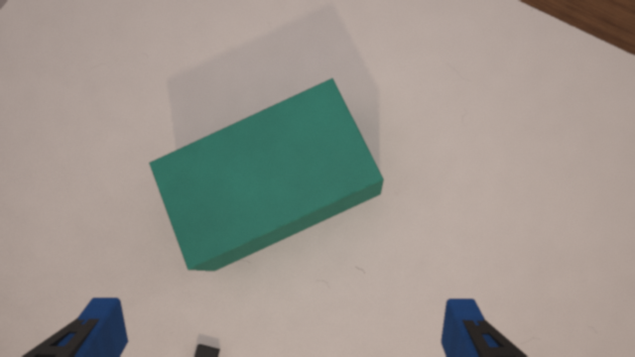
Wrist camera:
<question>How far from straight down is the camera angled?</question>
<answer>14°</answer>
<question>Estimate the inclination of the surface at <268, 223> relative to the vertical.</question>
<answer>90°</answer>
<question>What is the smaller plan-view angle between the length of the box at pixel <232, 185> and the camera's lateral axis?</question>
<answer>24°</answer>
